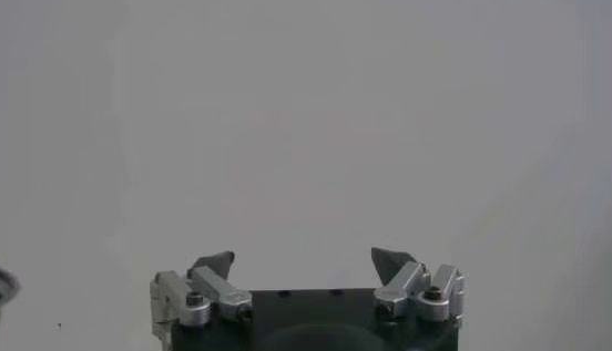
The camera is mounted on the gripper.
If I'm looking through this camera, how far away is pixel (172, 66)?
The camera is 0.495 m from pixel (172, 66).

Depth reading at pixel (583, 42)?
About 0.506 m.

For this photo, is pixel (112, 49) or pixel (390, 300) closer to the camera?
Pixel (390, 300) is nearer.

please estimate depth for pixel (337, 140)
About 0.473 m from the camera.

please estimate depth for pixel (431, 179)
It's about 0.463 m away.

